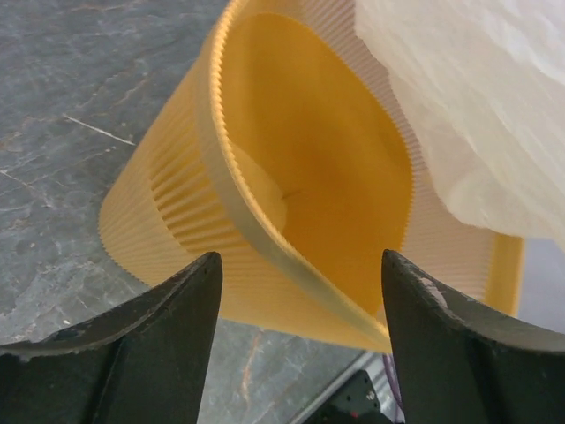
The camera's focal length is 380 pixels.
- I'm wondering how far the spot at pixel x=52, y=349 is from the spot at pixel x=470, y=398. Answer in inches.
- Best guess: 2.9 in.
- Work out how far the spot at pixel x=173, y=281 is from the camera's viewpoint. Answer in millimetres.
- 113 mm, roughly.
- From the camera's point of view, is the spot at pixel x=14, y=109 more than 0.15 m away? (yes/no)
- yes
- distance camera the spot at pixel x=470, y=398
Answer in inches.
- Approximately 2.7 in.
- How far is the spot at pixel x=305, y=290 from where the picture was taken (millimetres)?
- About 156 mm.
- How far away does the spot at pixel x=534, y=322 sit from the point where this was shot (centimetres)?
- Somewhere near 54.5 cm.
